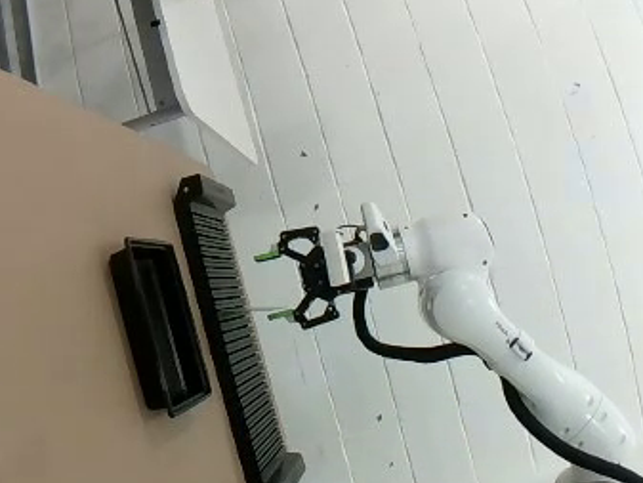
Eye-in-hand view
Looking at this photo, what's the depth of the spot at pixel 302,178 (feet)? A rough figure will do. Digits only. -> 7
Give the depth of the spot at pixel 208,50 relative to the camera. Measure in feet. A rough figure will do. Digits only. -> 5
What's the 3D distance the spot at pixel 302,178 to the spot at pixel 187,369 (feet)? A rough figure will do. Digits only. -> 5
Camera distance of the spot at pixel 409,340 (feet)? A rough figure will do. Digits only. -> 7
Which is nearer to the camera, would you say: the spot at pixel 493,428 or the spot at pixel 187,369? -> spot at pixel 187,369
